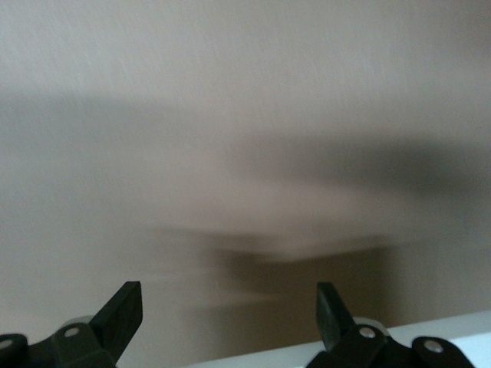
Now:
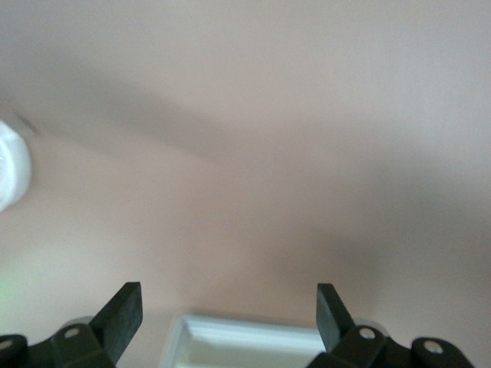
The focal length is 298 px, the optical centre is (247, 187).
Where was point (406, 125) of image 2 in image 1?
[394, 24]
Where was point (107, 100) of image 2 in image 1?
out of view
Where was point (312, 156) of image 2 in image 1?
[255, 135]
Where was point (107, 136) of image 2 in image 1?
out of view
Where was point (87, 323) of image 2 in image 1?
on the gripper
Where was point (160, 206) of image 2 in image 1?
[47, 305]
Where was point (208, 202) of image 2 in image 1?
[119, 272]
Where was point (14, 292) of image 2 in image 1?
out of view
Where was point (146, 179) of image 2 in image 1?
[5, 267]
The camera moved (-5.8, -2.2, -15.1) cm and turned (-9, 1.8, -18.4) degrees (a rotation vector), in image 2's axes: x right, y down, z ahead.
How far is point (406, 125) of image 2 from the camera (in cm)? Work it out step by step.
In image 1: (394, 24)
Lens distortion: small
Corrected for the turn = (394, 24) rotated by (9, -1.8, 18.4) degrees = (450, 22)
Disparity in y = 22 − 125 = -103 px
Pixels from centre = 22 − 187 = -165 px
Depth = (focal length × move down − pixels from centre × move ahead) / disparity = (298 × (-2.2) − (-165) × (-15.1)) / (-103) = (-655.6 − 2491.5) / (-103) = -3147.1 / (-103) = 30.6 cm
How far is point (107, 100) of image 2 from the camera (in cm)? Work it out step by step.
In image 1: out of view, so can't triangulate
Depth ≈ 31.4 cm
